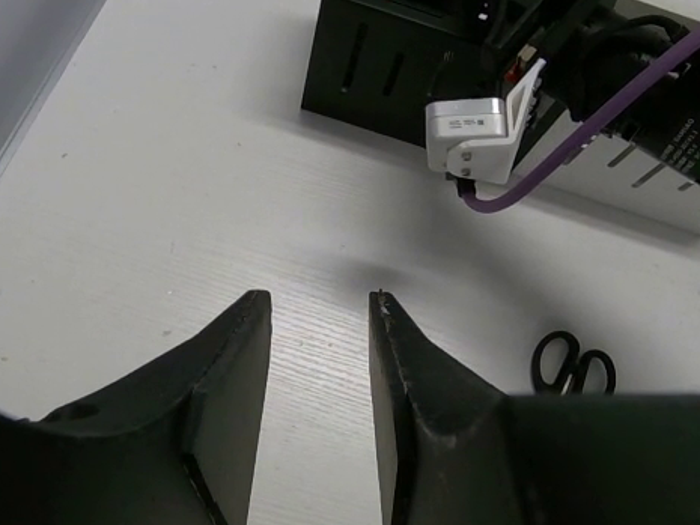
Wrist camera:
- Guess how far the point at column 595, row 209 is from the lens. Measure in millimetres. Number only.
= 512
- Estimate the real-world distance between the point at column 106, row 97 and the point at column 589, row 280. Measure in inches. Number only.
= 16.5
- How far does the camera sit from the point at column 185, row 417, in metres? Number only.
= 0.075
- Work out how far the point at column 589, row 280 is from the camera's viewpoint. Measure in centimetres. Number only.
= 48.4
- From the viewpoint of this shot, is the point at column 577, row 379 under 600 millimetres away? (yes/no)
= yes
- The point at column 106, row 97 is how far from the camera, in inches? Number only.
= 18.3
